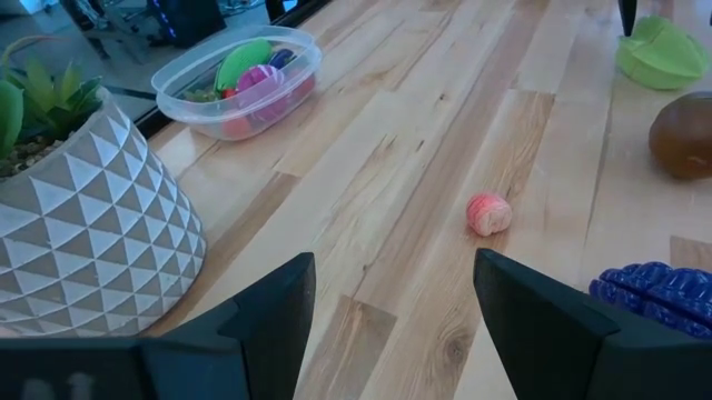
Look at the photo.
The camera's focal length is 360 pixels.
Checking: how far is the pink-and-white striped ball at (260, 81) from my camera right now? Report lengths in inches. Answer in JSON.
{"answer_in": 13.4}

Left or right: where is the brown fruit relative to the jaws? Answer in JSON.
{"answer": "right"}

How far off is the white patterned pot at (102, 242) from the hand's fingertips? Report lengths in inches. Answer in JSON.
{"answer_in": 6.8}

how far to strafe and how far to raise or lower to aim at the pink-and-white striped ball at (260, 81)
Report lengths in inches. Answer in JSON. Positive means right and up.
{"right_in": -4.1, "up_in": 1.9}

